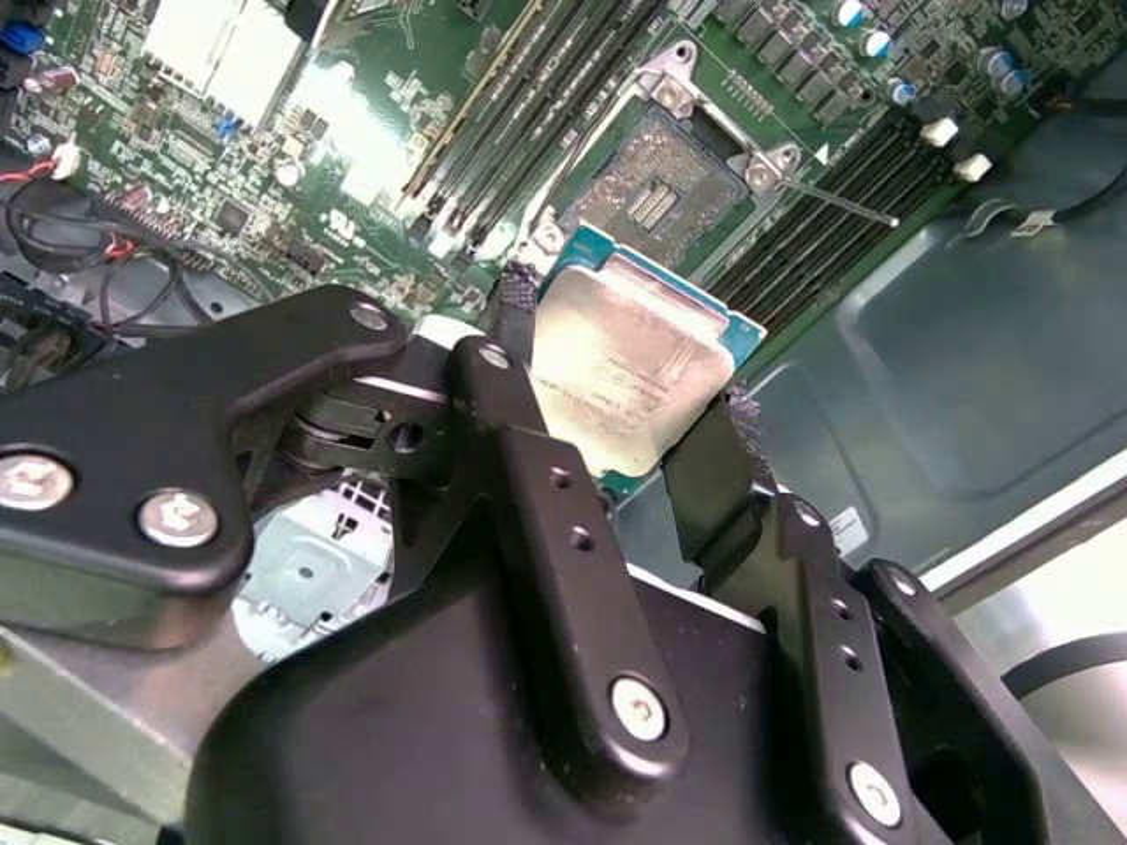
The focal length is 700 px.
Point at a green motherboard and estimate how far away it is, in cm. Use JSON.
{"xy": [381, 148], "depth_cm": 27.0}
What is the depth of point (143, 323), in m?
0.303
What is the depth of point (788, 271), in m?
0.290
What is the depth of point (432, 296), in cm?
30.4
